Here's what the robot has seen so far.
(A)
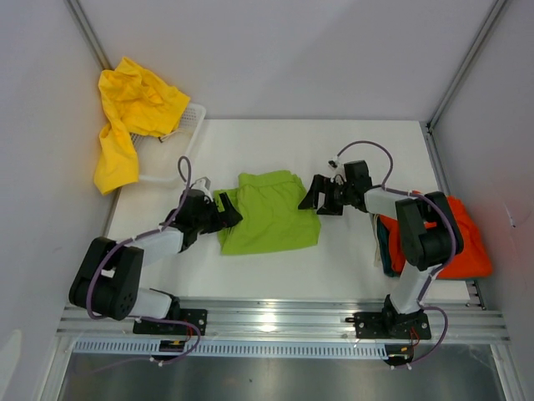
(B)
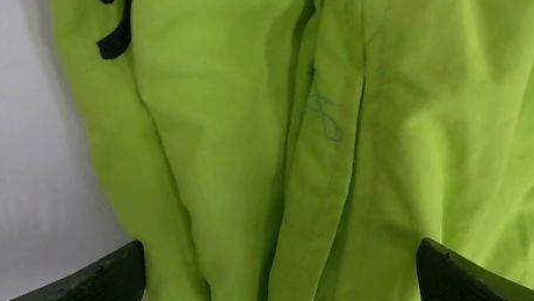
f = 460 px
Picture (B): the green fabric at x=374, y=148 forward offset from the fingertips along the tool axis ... 2.5 cm
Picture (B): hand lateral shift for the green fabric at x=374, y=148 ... right: 3.4 cm
